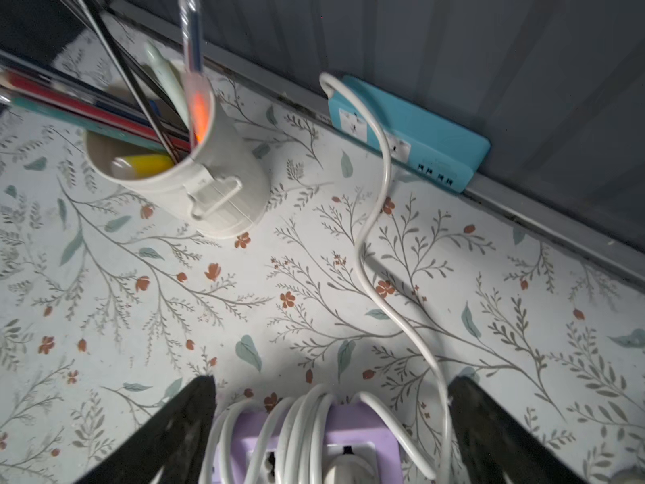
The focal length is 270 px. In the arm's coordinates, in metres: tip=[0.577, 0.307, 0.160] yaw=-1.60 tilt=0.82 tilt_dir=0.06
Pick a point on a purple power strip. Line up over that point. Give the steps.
Purple power strip: pixel (353, 424)
Going straight down, the gripper lands at: (353, 365)
Gap right in the picture ≈ 0.002 m
Gap up in the picture ≈ -0.029 m
Picture right, in the arm's axes = (cos(yaw), sin(yaw)) = (cos(-1.60), sin(-1.60)) = (-0.029, -1.000)
Picture up, in the arm's axes = (-sin(yaw), cos(yaw)) = (1.000, -0.029)
Move = gap right × picture right + gap up × picture up = 0.002 × (-0.029, -1.000) + (-0.029) × (1.000, -0.029) = (-0.029, -0.001) m
Target = tip + move = (0.577, 0.307) + (-0.029, -0.001) = (0.548, 0.306) m
Distance to move = √((-0.029)² + (-0.001)²) = 0.029 m
Already lined up (within 0.02 m)? 0.029 ≥ 0.02, so no
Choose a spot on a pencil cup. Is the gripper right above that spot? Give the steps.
Pencil cup: pixel (211, 190)
Going straight down, the gripper lands at: (353, 365)
Gap right in the picture ≈ -0.095 m
Gap up in the picture ≈ 0.109 m
Picture right, in the arm's axes = (cos(yaw), sin(yaw)) = (cos(-1.60), sin(-1.60)) = (-0.029, -1.000)
Picture up, in the arm's axes = (-sin(yaw), cos(yaw)) = (1.000, -0.029)
Move = gap right × picture right + gap up × picture up = -0.095 × (-0.029, -1.000) + 0.109 × (1.000, -0.029) = (0.112, 0.092) m
Target = tip + move = (0.577, 0.307) + (0.112, 0.092) = (0.689, 0.399) m
Distance to move = √(0.112² + 0.092²) = 0.145 m
Lined up (within 0.02 m)? 0.145 ≥ 0.02, so no
